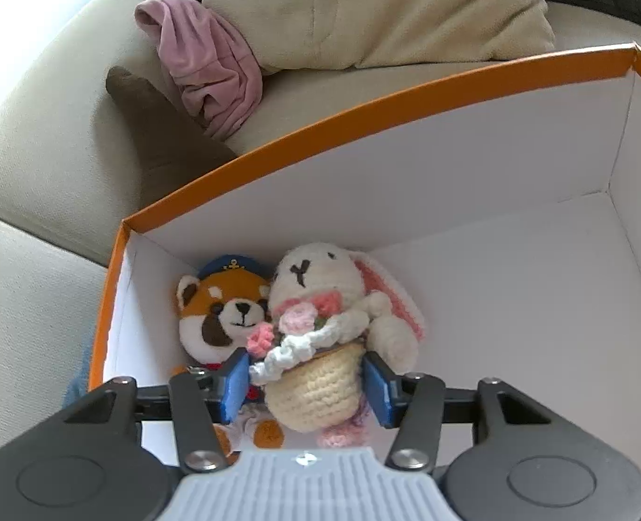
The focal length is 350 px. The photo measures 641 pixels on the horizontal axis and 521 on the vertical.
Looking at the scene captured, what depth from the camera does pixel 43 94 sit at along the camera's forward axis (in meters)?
0.29

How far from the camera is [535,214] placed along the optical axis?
0.616 feet

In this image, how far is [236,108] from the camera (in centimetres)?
36.9

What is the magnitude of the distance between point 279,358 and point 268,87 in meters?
0.34

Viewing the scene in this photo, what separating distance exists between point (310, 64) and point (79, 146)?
27.1 cm

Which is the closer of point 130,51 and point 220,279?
point 220,279

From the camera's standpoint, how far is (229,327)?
18.9 cm

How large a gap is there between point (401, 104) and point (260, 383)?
12.8 cm

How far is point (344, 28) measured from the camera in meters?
0.28

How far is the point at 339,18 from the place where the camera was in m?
0.28

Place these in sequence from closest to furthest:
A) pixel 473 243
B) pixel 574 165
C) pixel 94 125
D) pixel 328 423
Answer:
1. pixel 328 423
2. pixel 574 165
3. pixel 473 243
4. pixel 94 125

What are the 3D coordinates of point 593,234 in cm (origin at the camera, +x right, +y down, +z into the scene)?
(16.5, -1.8, 16.5)

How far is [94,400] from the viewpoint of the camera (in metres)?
0.07

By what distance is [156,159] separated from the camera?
1.115 ft

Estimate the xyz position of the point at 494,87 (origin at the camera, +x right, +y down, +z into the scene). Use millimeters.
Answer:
(71, -71, 119)

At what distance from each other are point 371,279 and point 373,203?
4.1cm

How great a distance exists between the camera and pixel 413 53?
0.27 m

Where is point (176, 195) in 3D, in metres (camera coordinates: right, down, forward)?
(-0.074, -0.034, 0.168)

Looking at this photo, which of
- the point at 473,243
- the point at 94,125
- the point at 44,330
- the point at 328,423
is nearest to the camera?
the point at 328,423

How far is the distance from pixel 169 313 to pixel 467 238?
0.631ft

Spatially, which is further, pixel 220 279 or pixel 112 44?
pixel 112 44

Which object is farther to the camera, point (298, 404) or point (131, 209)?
point (131, 209)

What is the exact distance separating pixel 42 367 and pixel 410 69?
462 millimetres
